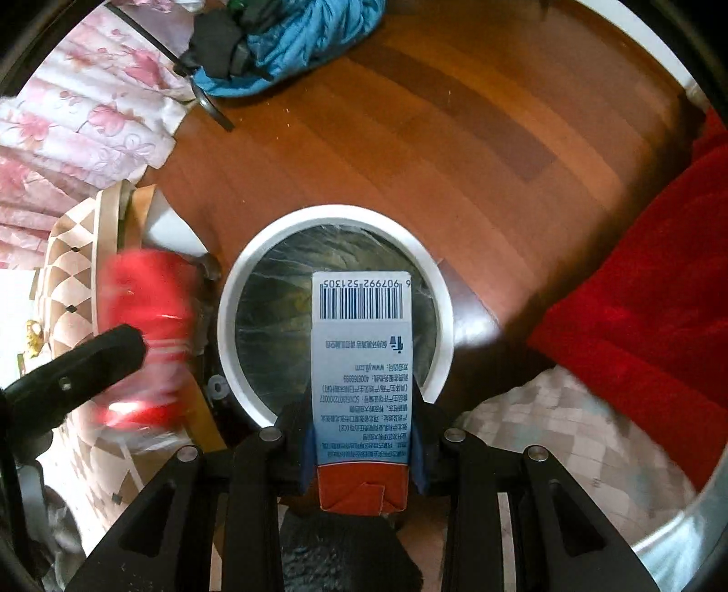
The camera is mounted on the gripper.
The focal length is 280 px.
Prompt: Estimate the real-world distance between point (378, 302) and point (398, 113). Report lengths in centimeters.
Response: 64 centimetres

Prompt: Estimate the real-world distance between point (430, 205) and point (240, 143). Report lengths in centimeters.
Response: 58 centimetres

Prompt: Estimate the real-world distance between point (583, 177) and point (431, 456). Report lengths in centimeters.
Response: 67 centimetres

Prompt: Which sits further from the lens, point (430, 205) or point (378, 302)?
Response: Point (430, 205)

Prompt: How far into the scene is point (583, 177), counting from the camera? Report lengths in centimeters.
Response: 42 centimetres

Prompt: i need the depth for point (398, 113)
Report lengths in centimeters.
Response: 54 centimetres

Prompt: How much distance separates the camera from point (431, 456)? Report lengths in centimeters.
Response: 7 centimetres

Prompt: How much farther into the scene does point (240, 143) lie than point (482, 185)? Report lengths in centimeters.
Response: 17 centimetres

